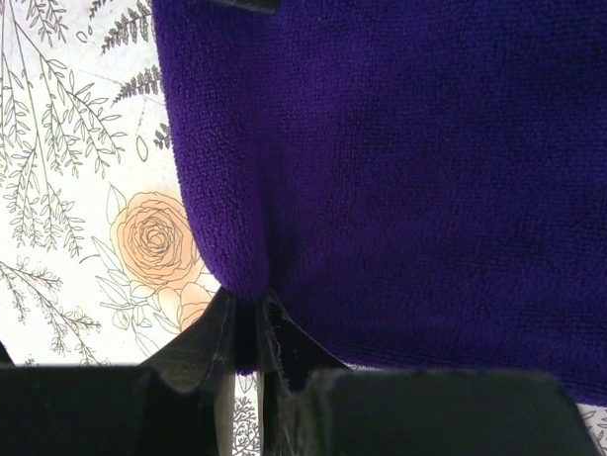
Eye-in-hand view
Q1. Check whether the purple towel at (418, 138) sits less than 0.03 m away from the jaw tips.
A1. No

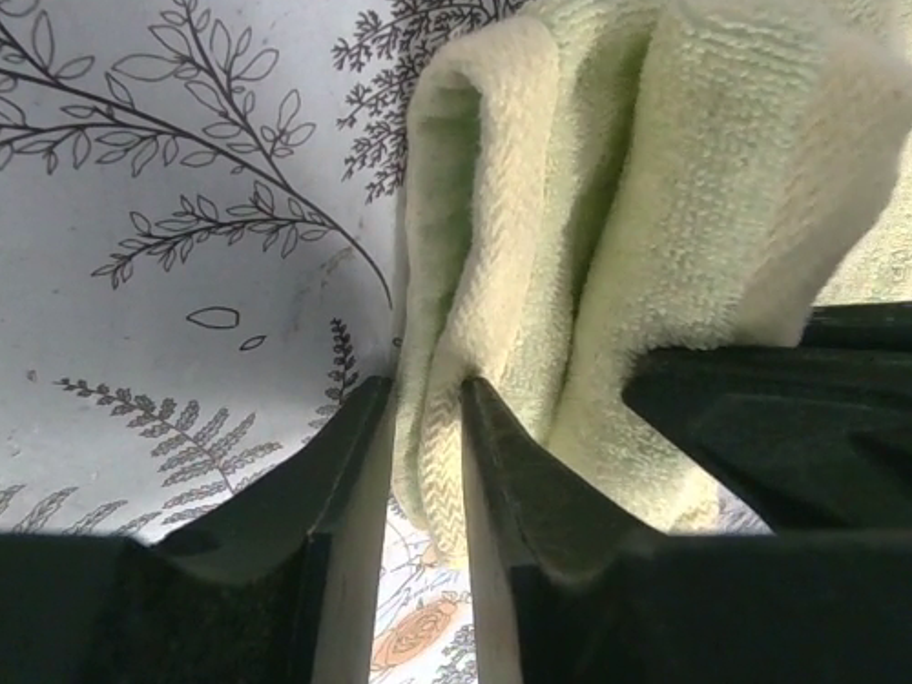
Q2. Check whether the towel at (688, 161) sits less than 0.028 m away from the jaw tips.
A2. No

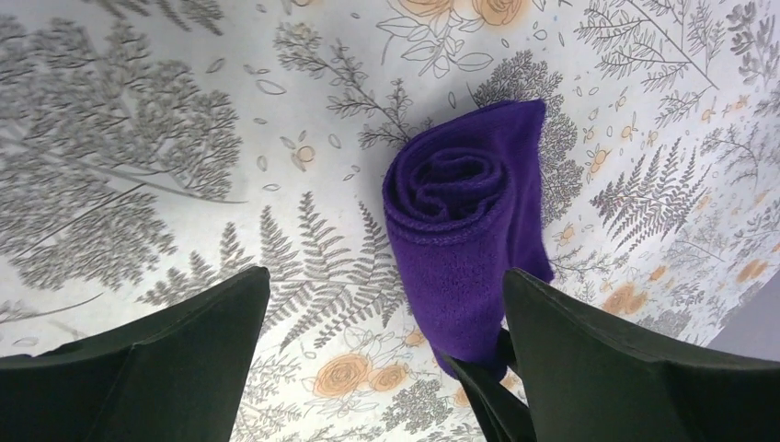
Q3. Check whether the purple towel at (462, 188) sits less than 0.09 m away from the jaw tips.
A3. Yes

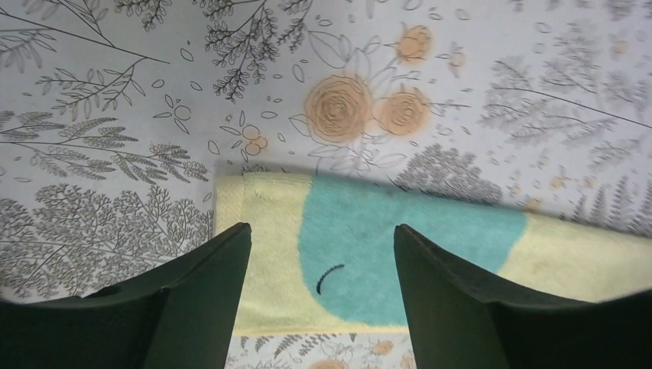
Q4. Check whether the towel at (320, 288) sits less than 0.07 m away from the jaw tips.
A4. No

